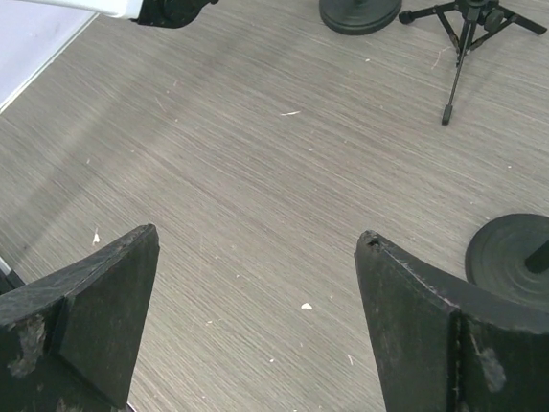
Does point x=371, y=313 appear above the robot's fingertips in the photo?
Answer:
no
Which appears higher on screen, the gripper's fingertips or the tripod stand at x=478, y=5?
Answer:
the tripod stand at x=478, y=5
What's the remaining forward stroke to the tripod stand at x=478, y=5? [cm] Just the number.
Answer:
32.9
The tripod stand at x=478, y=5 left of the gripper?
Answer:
no
